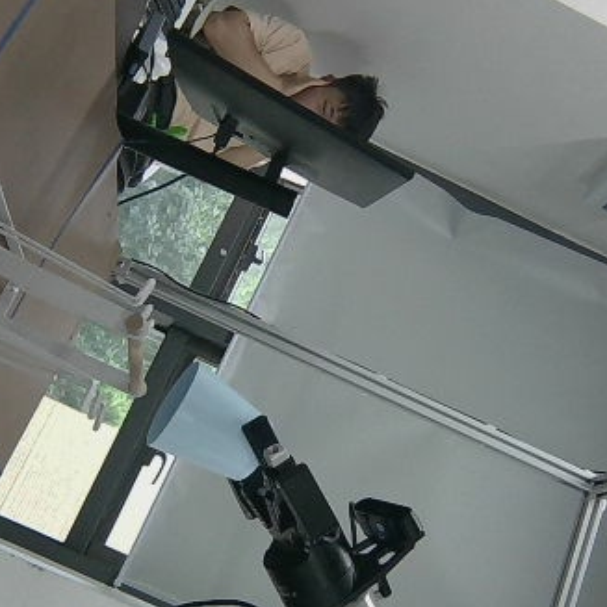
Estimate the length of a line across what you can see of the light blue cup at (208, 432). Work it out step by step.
Physical span: about 7.1 cm
Edge pixels: (196, 463), (228, 386)
Span in the image = sqrt((228 - 196)^2 + (463 - 386)^2) = 83 px
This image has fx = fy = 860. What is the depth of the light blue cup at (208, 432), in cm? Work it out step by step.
Depth = focal length * physical span / span in the image = 860 * 7.1 / 83 = 73.6 cm
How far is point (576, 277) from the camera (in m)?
3.121
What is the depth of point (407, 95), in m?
2.749
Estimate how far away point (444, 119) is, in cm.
278.6
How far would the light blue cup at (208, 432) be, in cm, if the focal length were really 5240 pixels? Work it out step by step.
Depth = focal length * physical span / span in the image = 5240 * 7.1 / 83 = 448.2 cm
